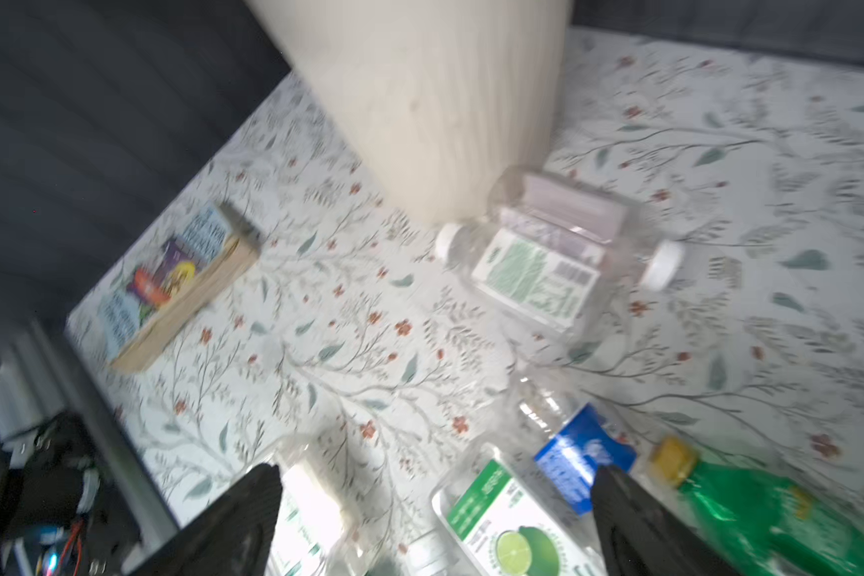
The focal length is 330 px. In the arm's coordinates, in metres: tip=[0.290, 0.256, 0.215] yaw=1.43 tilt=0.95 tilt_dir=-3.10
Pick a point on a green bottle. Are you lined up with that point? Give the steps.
Green bottle: pixel (760, 519)
Spot straight below the gripper: (496, 477)
Gap right in the image ≈ 0.156 m
Gap up in the image ≈ -0.019 m
Image right, in the arm's axes = (cos(yaw), sin(yaw)) = (cos(1.43), sin(1.43)) = (0.140, 0.990)
Image up, in the arm's axes = (-sin(yaw), cos(yaw)) = (-0.990, 0.140)
Move = gap right * image right + gap up * image up = 0.156 * (0.140, 0.990) + (-0.019) * (-0.990, 0.140) = (0.041, 0.152) m
Goal = tip + move = (0.290, 0.256) + (0.041, 0.152) = (0.331, 0.408) m
Distance to move = sqrt(0.041^2 + 0.152^2) = 0.157 m
Lined up (within 0.02 m)? 0.157 >= 0.02, so no
